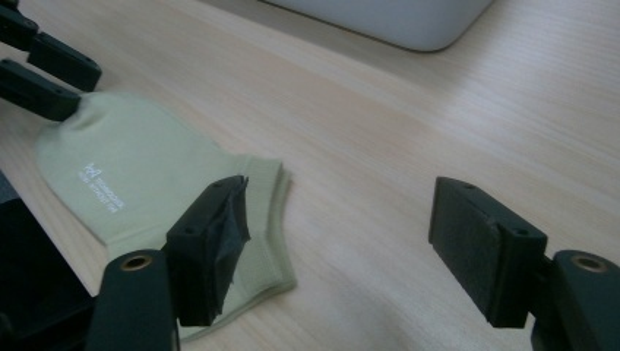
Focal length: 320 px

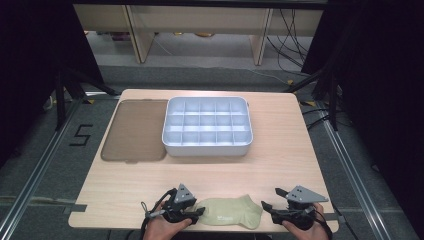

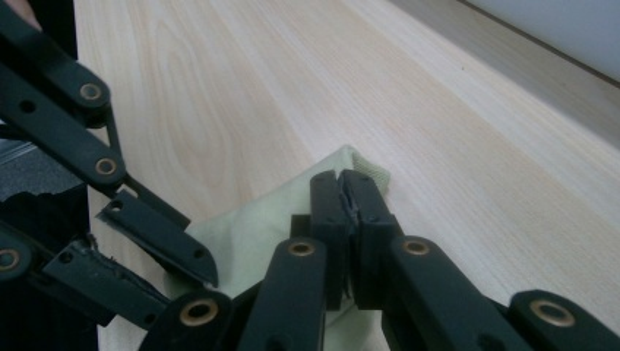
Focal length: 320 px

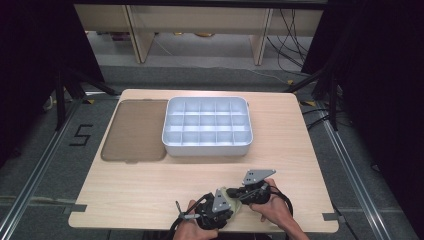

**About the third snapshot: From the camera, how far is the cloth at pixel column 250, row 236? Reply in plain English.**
The cloth at pixel column 250, row 236 sits 111 millimeters from the camera.

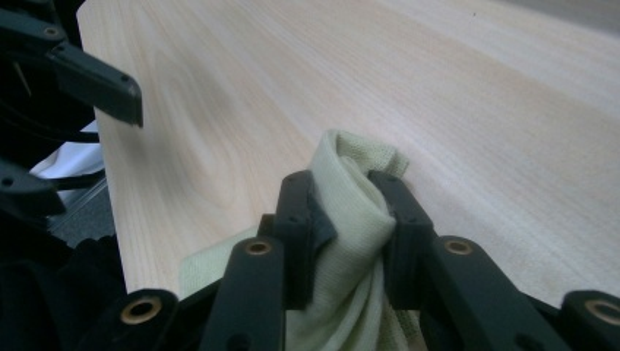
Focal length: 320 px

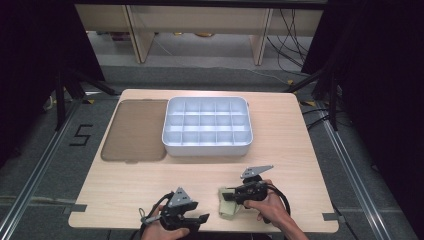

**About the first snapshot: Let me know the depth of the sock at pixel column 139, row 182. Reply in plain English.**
The camera sees the sock at pixel column 139, row 182 at a depth of 185 millimeters.

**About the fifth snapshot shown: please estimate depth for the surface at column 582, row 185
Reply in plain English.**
From the lens, the surface at column 582, row 185 is about 99 millimeters away.

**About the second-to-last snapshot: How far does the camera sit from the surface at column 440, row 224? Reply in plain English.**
Measured from the camera, the surface at column 440, row 224 is 110 millimeters away.

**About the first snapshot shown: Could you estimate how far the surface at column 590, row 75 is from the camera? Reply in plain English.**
As far as I can tell, the surface at column 590, row 75 is 222 millimeters from the camera.

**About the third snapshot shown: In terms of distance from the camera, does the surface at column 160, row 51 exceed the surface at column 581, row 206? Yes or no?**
Yes.

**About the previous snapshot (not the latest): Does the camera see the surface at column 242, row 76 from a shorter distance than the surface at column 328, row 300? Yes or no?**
No.

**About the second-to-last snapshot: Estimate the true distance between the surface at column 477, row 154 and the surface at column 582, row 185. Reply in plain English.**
The surface at column 582, row 185 lies at a distance from the surface at column 477, row 154 of about 32 millimeters.

